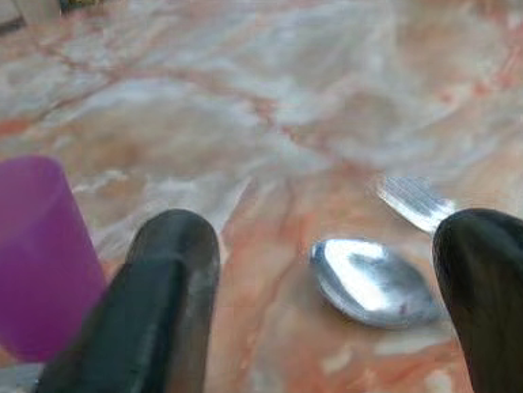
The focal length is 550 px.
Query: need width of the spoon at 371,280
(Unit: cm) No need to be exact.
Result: Maybe 5 centimeters.
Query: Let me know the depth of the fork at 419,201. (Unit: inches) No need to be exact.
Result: Looks like 11 inches.
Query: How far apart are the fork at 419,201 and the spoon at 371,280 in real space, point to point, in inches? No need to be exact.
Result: Roughly 3 inches in a straight line.
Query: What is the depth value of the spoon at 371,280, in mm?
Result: Maybe 229 millimeters.
